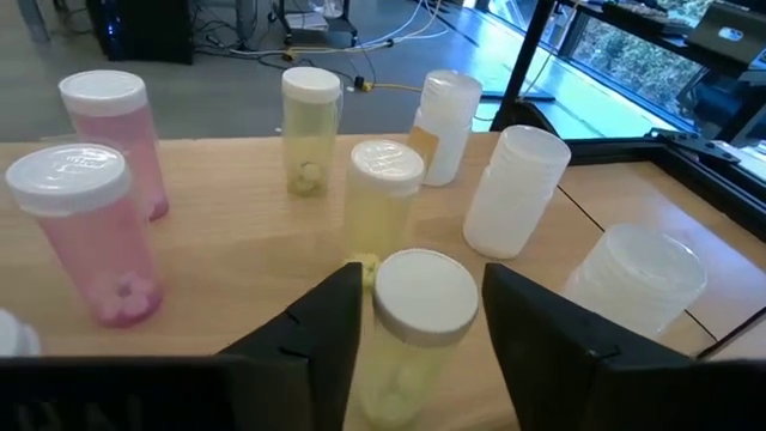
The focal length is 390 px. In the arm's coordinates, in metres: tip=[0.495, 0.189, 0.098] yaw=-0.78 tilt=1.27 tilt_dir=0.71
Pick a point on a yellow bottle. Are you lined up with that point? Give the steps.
Yellow bottle: pixel (412, 323)
Where the gripper would land if lowered vertically: (422, 286)
Error right in the picture ~ -0.006 m
Error up in the picture ~ -0.019 m
Picture right, in the arm's axes = (cos(yaw), sin(yaw)) = (cos(-0.78), sin(-0.78)) = (0.711, -0.703)
Picture up, in the arm's axes = (-sin(yaw), cos(yaw)) = (0.703, 0.711)
Move = error right * picture right + error up * picture up = -0.006 * (0.711, -0.703) + (-0.019) * (0.703, 0.711) = (-0.018, -0.009) m
New position = tip + move = (0.495, 0.189) + (-0.018, -0.009) = (0.477, 0.180) m
Length of the move = sqrt((-0.018)**2 + (-0.009)**2) = 0.02012 m
Lined up (within 0.02 m)? 0.02012 >= 0.02, so no
